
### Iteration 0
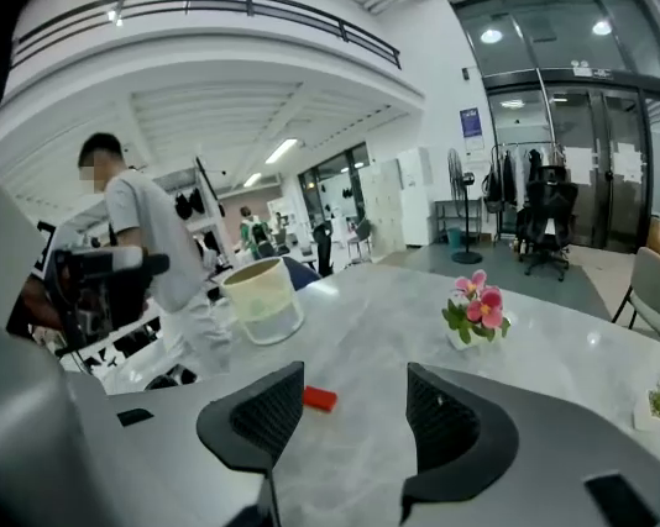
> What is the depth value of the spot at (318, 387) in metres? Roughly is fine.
0.32 m.
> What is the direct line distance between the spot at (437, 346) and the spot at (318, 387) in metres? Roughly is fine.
0.25 m.
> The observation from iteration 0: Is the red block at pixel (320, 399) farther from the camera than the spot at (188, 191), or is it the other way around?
The spot at (188, 191).

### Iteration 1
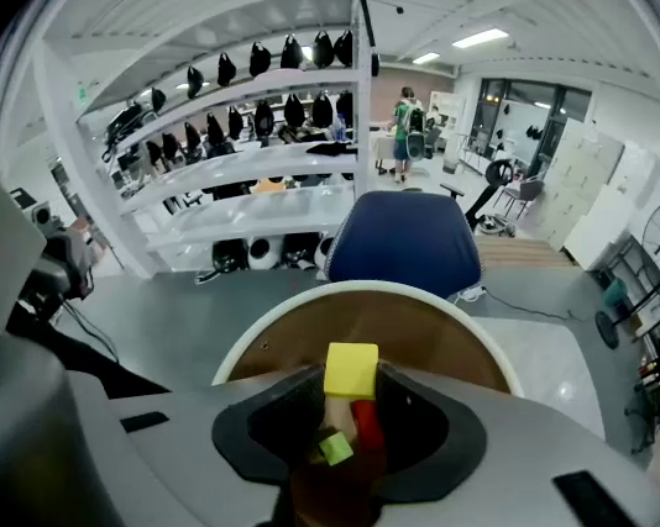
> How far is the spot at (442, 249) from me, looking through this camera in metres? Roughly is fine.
0.46 m.
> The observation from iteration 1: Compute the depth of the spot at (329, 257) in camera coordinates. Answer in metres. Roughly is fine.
0.50 m.
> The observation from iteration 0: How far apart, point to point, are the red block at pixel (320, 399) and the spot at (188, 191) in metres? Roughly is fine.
2.13 m.
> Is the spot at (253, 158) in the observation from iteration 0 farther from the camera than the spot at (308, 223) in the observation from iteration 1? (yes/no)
Yes.
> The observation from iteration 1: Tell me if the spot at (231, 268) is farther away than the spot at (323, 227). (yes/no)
Yes.
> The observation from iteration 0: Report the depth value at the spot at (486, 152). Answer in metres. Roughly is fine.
2.02 m.
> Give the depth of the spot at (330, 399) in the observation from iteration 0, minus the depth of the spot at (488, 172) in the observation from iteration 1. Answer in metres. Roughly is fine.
-0.54 m.
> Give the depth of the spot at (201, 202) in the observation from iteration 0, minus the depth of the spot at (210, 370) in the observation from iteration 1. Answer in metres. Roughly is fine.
0.70 m.
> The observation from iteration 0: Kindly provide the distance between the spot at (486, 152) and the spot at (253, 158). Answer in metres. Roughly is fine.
4.53 m.
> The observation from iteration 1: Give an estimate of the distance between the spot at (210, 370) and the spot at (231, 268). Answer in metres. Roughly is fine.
0.80 m.
